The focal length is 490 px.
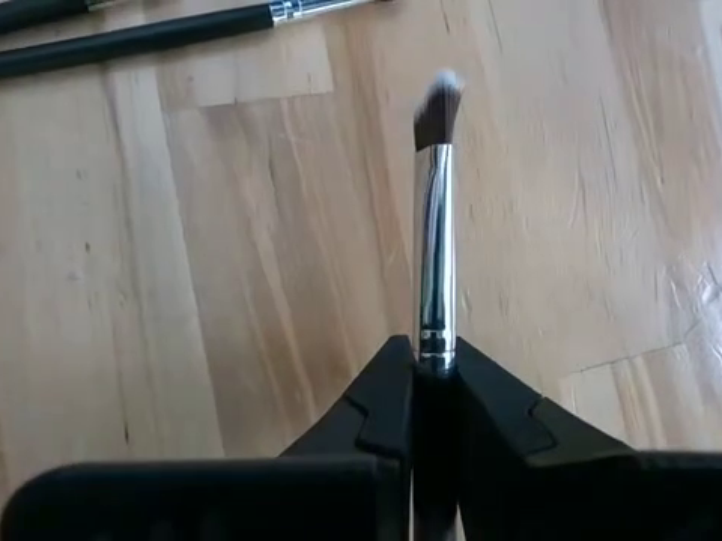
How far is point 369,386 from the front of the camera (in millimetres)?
78

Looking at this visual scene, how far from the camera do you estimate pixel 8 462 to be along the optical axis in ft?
0.351

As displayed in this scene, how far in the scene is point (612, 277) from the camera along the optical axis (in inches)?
5.35

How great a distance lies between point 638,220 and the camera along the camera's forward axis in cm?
14.0

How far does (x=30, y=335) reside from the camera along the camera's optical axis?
11.1cm

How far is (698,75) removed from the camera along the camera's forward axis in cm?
15.0

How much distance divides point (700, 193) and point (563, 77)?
0.056 m

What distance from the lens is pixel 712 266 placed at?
5.59 inches

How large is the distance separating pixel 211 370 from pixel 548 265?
0.092 m

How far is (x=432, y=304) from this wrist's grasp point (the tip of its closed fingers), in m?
0.022

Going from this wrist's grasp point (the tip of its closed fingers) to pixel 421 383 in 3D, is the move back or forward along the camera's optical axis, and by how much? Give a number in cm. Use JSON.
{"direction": "back", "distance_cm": 2.2}

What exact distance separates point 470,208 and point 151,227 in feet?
0.265

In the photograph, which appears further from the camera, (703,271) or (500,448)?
(703,271)

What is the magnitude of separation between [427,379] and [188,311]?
61mm

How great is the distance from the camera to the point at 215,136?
12.3cm

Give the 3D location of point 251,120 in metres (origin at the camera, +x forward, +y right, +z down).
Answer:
(0.125, -0.028, -0.038)

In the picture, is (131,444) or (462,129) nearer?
(131,444)

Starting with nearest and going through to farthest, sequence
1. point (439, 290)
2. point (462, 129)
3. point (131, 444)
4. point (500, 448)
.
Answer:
point (500, 448) → point (439, 290) → point (131, 444) → point (462, 129)

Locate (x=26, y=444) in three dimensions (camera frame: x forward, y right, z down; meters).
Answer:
(0.108, -0.072, 0.037)

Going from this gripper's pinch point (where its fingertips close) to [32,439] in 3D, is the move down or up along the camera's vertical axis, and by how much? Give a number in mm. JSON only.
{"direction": "down", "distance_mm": 18}

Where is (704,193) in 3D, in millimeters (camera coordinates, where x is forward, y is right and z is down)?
(145, 107, -24)

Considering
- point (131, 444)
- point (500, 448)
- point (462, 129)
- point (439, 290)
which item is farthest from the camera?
point (462, 129)

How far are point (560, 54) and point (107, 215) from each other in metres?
0.133

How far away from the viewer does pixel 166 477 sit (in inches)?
1.37

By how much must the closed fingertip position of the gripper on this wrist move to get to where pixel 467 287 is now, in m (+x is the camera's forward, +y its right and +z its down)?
(0.020, 0.012, -0.014)

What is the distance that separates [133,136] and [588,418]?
0.453ft

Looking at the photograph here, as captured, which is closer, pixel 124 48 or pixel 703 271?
pixel 124 48
